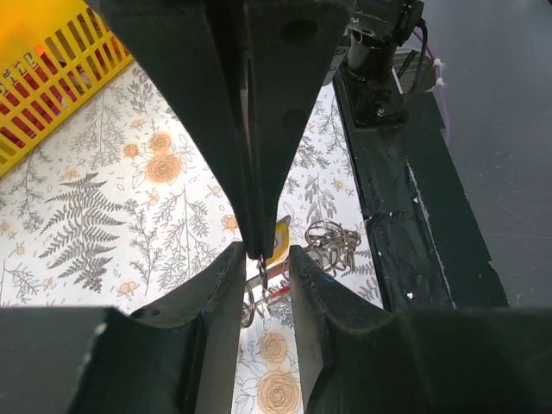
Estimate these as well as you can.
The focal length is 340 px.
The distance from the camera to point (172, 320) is 6.6 centimeters.
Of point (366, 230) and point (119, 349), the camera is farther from point (366, 230).
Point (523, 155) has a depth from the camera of 41.5 centimeters.
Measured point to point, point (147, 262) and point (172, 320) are 33.2 centimeters apart.
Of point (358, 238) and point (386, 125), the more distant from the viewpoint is point (386, 125).
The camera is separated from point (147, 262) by 37.5 centimeters.
